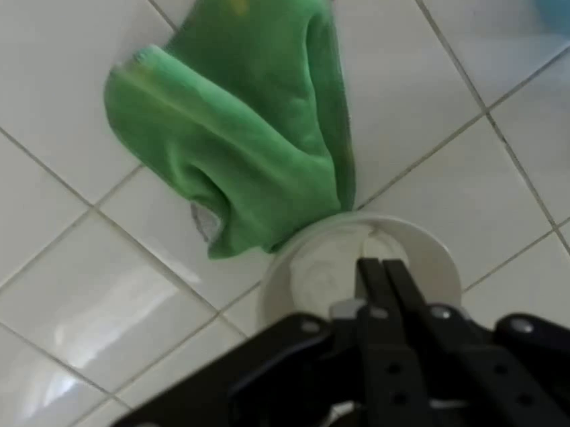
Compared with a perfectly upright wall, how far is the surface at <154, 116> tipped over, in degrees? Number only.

60

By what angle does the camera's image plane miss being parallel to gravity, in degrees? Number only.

64

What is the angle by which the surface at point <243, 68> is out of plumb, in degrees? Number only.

81

